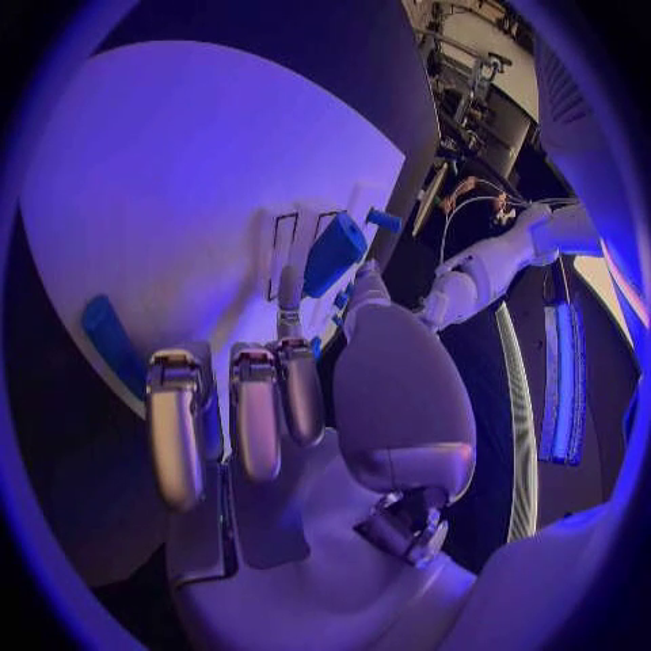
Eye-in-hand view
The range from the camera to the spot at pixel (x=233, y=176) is 0.074 meters.
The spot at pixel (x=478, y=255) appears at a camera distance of 0.311 meters.
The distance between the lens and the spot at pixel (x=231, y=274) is 0.105 meters.
